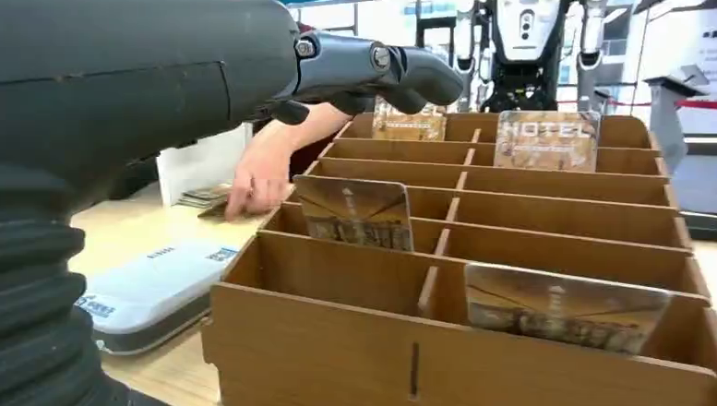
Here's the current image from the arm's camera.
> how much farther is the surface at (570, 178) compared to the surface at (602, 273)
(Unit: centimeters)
3.9
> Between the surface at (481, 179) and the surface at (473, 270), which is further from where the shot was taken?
surface at (481, 179)
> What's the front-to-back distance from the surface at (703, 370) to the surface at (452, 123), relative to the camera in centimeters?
15.7
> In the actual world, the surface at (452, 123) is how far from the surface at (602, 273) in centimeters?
14.2
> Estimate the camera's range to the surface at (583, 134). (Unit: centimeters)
22.5
